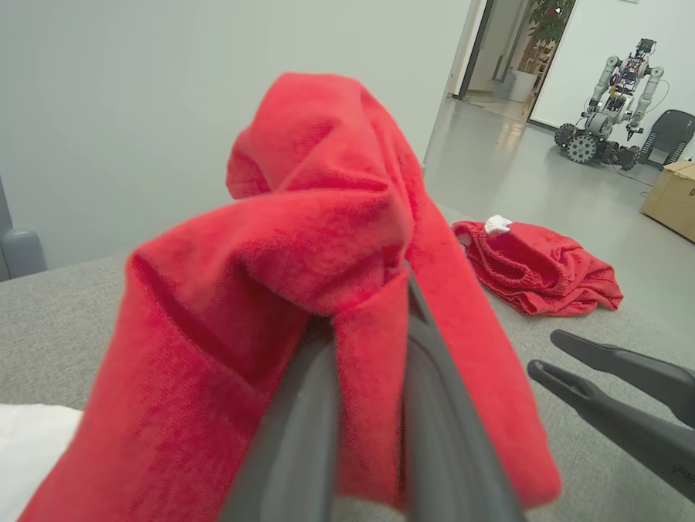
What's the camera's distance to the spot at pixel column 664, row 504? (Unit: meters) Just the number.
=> 0.228
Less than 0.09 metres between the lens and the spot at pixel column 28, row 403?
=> no
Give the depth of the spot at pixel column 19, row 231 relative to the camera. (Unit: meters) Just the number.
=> 0.514
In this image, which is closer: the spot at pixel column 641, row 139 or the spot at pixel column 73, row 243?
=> spot at pixel column 73, row 243
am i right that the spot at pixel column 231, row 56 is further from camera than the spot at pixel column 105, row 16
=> yes
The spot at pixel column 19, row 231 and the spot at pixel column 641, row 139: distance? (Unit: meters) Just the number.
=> 4.100
